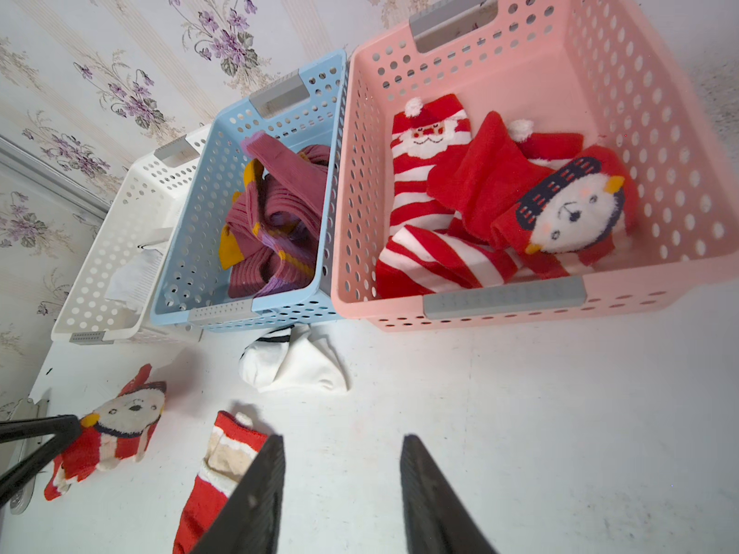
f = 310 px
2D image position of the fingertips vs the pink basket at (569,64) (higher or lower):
lower
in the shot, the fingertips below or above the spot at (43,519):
above
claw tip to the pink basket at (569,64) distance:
39.1 centimetres
